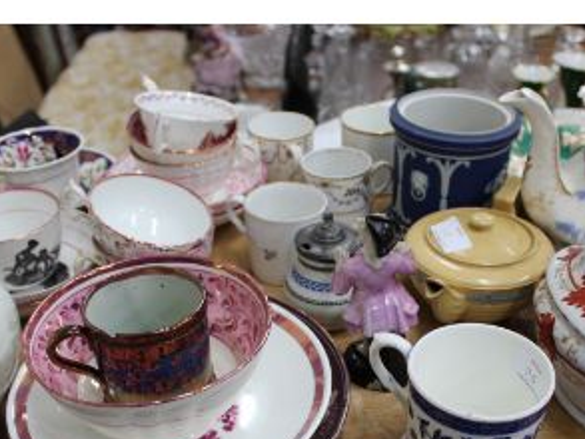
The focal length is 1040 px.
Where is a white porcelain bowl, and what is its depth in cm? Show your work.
Position in the image: (168, 412)
Opposite edges: (34, 378), (268, 334)
Apparent size = sqrt((268 - 34)^2 + (378 - 334)^2) = 238 px
Real size: about 15.2 cm
Distance from the camera = focal length * real size / apparent size = 1040 * 15.2 / 238 = 66.4 cm
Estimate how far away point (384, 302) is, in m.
0.725
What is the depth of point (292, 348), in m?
0.747
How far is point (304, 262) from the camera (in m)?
0.789
